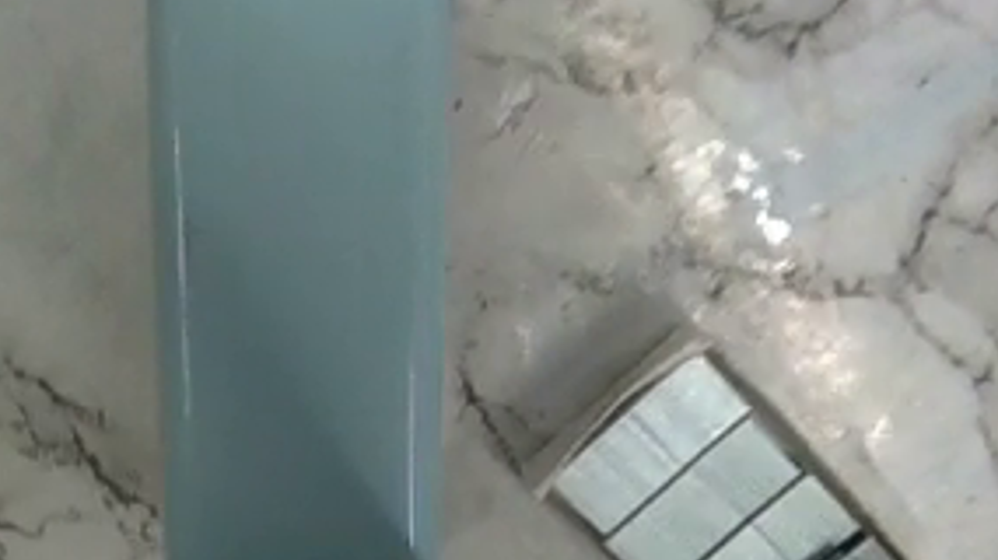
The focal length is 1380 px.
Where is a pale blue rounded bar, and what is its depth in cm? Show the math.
Pixel: (302, 57)
Edge pixels: (158, 263), (441, 257)
Span in the image = √((441 − 158)² + (263 − 257)²) = 283 px
Actual span ≈ 2.6 cm
Depth = focal length × actual span / span in the image = 1380 × 2.6 / 283 = 12.7 cm
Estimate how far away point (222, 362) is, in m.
0.129
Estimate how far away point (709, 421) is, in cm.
18.3
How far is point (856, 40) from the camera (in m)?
0.171
